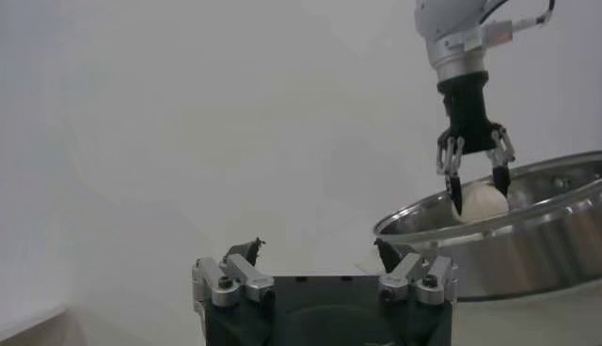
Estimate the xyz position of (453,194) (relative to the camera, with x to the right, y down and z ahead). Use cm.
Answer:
(21.0, 2.8, 42.9)

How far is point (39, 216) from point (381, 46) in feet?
2.796

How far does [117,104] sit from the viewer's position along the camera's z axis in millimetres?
683

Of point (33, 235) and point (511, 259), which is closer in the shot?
point (511, 259)

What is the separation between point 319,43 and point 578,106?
62.5cm

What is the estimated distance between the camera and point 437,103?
0.690 metres

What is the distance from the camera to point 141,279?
69.1cm

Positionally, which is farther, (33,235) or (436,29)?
(33,235)

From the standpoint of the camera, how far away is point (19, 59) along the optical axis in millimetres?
674

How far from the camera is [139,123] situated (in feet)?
2.248

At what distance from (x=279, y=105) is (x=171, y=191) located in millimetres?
307

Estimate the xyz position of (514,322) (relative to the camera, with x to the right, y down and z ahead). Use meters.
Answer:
(0.194, 0.135, 0.279)

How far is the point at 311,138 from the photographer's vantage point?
686 mm

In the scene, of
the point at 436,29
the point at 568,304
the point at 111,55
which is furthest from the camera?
the point at 111,55

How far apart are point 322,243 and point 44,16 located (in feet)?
2.582

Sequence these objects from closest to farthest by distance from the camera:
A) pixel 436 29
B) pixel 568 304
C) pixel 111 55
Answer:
pixel 568 304
pixel 436 29
pixel 111 55

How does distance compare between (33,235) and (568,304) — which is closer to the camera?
(568,304)

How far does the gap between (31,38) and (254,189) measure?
0.591 m

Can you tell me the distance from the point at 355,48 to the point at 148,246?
0.640 metres

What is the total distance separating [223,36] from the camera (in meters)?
0.681

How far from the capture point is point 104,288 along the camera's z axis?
27.19 inches

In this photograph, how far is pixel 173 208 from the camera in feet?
2.263

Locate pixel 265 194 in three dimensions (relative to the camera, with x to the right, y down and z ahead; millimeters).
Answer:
(-82, 44, 689)
